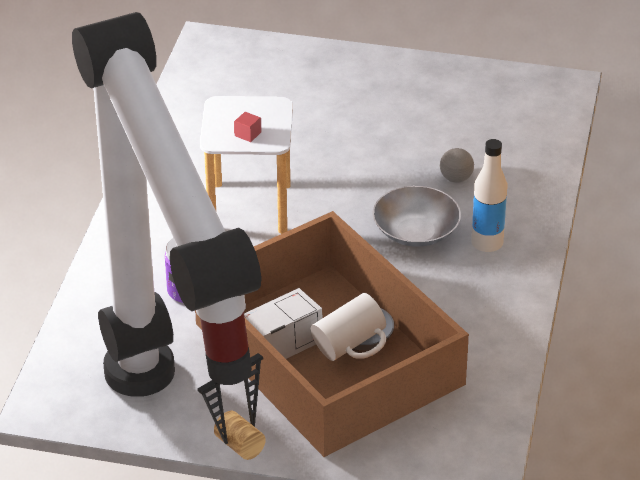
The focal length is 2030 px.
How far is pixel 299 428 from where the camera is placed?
11.243 feet

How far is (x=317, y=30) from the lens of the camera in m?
5.435

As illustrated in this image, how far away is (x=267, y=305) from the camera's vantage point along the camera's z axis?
11.676 feet

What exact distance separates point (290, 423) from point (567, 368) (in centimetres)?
116.0

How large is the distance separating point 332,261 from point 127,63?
2.740 ft

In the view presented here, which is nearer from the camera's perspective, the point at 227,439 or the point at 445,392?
the point at 227,439

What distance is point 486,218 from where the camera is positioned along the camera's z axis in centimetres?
373.3

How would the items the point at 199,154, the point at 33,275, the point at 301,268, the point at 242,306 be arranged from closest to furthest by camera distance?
1. the point at 242,306
2. the point at 301,268
3. the point at 199,154
4. the point at 33,275

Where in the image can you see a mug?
(350,328)

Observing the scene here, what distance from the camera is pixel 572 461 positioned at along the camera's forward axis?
4.234m

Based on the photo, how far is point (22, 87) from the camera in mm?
5244

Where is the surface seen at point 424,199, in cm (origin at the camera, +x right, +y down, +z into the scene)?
(19.9, -7.7, 386.5)

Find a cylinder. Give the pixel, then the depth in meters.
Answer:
(241, 435), 3.035 meters

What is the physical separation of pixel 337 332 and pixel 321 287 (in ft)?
0.802

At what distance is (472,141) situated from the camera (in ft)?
13.257

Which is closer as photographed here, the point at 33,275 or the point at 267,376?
the point at 267,376

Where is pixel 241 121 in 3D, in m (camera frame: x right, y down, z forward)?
(-0.143, -0.216, 3.700)

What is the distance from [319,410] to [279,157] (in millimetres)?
578

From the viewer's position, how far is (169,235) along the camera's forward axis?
382.4cm
